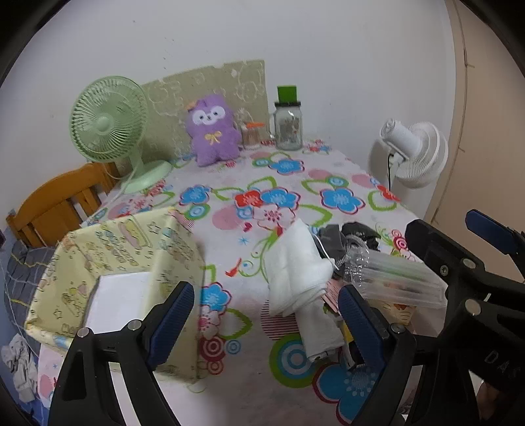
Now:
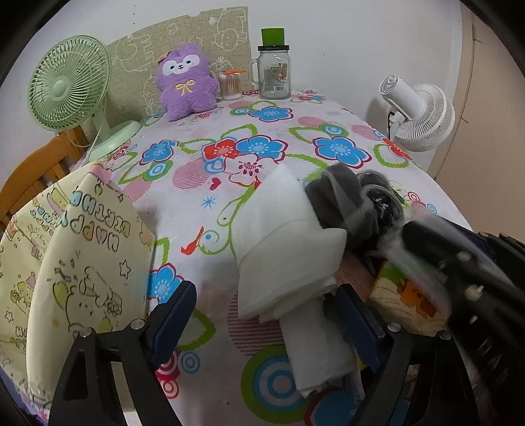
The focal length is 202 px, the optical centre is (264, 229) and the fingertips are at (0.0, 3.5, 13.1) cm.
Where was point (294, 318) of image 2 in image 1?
[304, 310]
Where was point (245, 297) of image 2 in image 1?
[274, 301]
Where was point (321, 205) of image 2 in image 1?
[322, 244]
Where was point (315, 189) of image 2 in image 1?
[318, 233]
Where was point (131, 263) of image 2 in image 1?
[194, 279]
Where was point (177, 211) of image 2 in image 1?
[219, 245]
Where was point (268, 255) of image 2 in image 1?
[289, 275]
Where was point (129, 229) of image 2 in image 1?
[193, 256]
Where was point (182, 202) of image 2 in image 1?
[222, 239]
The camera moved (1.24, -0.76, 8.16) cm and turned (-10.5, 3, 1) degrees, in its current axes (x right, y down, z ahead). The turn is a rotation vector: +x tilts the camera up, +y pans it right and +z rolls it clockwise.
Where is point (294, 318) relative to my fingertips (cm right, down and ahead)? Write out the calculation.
Match in image 1: (304, 310)
Lens distortion: too large to triangulate
Depth by eye ≈ 11.2 cm
Right of the camera ≈ 1.8 cm
Down from the camera ≈ 5.3 cm
Offset = (right, down, depth) − fingertips = (1.8, 5.3, 11.2) − (0.0, 3.5, 13.1) = (1.8, 1.8, -1.9) cm
If I closed now, would that point be between the fingertips? maybe
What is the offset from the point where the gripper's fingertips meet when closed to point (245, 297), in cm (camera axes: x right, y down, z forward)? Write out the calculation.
Match in image 1: (274, 301)
Lens distortion: small
Corrected for the turn = (274, 301) rotated by (10.5, -3, -1) degrees = (264, 261)
Shift in y = 261 − 297 = -36 px
Pixels from centre = 261 − 229 = 32 px
Depth = (focal length × move down − pixels from centre × move ahead) / shift = (202 × (-0.76) − 32 × 8.16) / (-36) = (-153.52 − 261.12) / (-36) = -414.64 / (-36) = 11.5 cm
Right of the camera = (x − centre x) × depth / focal length = (245 − 264) × 11.5 / 202 = -1.1 cm
Down from the camera = (y − centre y) × depth / focal length = (297 − 229) × 11.5 / 202 = 3.9 cm
Offset = (right, down, depth) − fingertips = (-1.1, 3.9, 11.5) − (0.0, 3.5, 13.1) = (-1.1, 0.4, -1.6) cm
If I closed now, would that point be between the fingertips? yes
